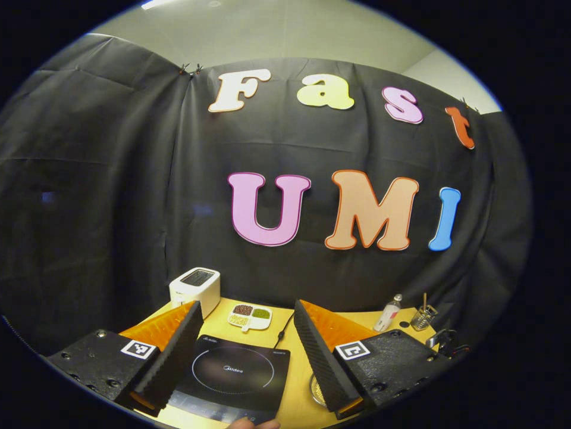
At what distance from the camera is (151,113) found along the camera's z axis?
57.1cm

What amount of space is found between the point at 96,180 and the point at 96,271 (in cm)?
36.5

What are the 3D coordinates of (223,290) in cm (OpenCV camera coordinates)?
(-26.8, 39.1, 75.9)

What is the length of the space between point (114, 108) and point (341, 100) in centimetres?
88.6

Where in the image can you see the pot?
(315, 390)

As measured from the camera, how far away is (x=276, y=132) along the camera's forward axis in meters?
0.671

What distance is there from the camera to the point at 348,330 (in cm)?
9.7

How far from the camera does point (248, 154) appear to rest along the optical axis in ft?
2.275

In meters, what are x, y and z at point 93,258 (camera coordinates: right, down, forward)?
(-0.630, 0.172, 0.371)

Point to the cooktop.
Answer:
(232,378)

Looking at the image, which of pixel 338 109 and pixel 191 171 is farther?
pixel 191 171

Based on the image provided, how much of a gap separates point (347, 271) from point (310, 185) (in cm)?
38.6

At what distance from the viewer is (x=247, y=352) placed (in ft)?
1.255

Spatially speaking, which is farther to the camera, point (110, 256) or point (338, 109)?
point (338, 109)

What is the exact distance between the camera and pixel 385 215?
0.607 m

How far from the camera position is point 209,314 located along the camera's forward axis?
57.9 centimetres

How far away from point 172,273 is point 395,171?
3.491 feet

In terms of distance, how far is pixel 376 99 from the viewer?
59.2cm

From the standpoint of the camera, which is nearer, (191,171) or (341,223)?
(341,223)
